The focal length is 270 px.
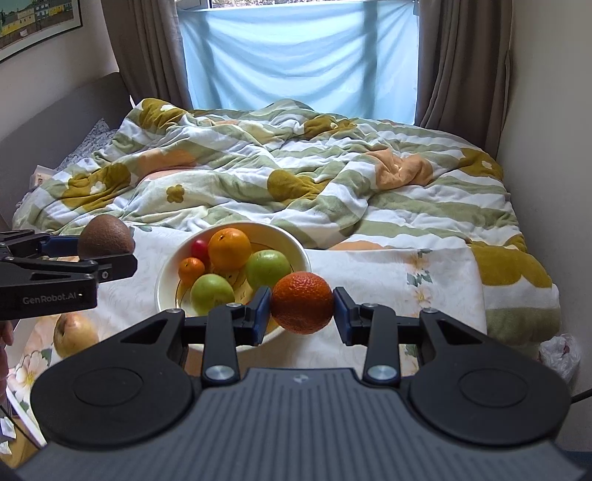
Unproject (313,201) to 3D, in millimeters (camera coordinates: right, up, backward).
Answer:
(33, 61, -640)

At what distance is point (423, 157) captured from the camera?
816mm

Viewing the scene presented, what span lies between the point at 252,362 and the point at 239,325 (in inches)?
8.13

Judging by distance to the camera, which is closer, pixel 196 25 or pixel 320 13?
pixel 320 13

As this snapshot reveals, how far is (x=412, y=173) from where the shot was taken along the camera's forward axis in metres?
0.786

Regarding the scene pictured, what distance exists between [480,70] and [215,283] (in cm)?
130.8

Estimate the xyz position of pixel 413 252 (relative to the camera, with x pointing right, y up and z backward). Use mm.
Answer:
(160, -35, -363)

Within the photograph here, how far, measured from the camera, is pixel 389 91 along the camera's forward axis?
1.248 metres

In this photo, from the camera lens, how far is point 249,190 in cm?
76.5

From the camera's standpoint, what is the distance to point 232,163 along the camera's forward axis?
2.917 ft

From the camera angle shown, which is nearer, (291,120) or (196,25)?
(291,120)

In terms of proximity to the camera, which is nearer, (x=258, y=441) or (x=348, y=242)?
(x=258, y=441)

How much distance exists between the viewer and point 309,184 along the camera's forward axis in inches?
30.66

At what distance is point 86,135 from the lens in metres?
1.083

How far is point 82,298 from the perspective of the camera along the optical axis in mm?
105

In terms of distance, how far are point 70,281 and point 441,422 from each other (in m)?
0.157

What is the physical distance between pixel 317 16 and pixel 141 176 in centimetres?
109.1

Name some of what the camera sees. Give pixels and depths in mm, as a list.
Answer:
- bowl (168, 266): 333 mm
- small red fruit (200, 249): 350 mm
- yellowish pear (76, 333): 229 mm
- floral cloth (389, 274): 345 mm
- rumpled striped blanket (296, 178): 759 mm
- small mandarin (191, 270): 325 mm
